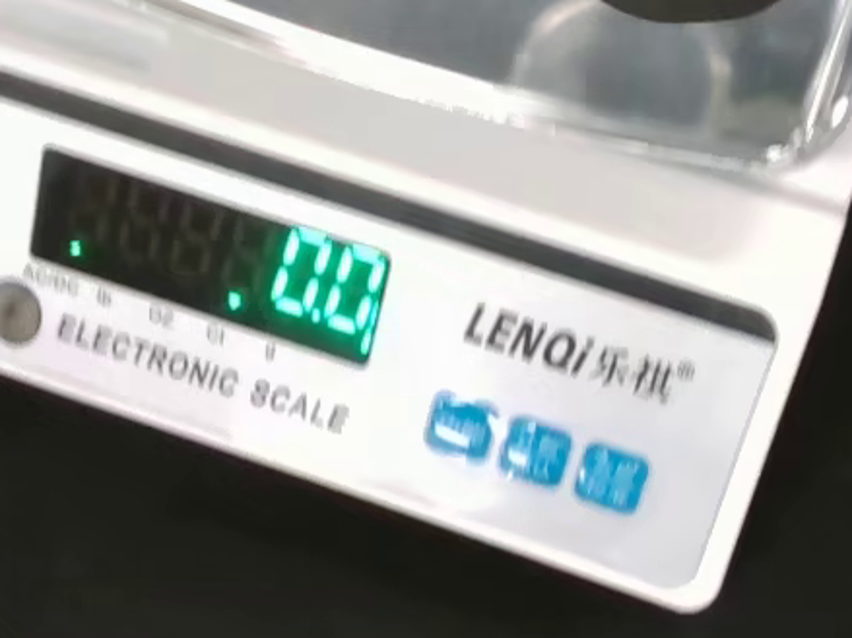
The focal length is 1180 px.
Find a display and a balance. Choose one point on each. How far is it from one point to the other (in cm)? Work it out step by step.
Display: at (301, 286), depth: about 23.7 cm
Balance: at (371, 150), depth: about 22.7 cm
Gap across the image: about 3.0 cm
Depth gap = 23.7 - 22.7 = 1.0 cm
Total distance = sqrt(gap across the image^2 + depth gap^2) = sqrt(3.0^2 + 1.0^2) = 3.2 cm
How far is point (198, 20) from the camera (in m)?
0.216
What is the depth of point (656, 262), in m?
0.222
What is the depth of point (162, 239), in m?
0.240
